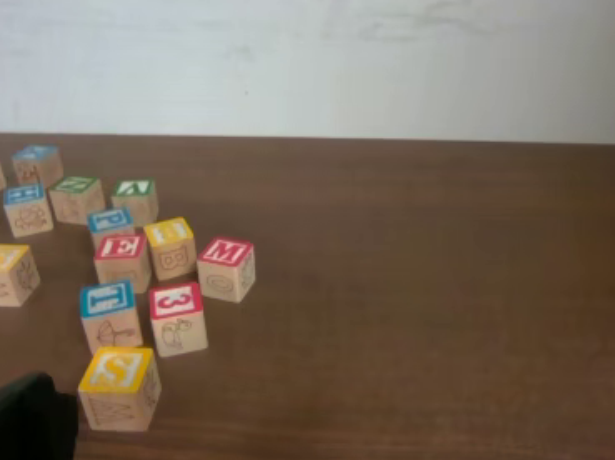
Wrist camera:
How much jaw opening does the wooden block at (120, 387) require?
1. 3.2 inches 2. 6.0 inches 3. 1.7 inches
3
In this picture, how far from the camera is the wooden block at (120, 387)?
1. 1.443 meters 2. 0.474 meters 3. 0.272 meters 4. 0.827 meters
3
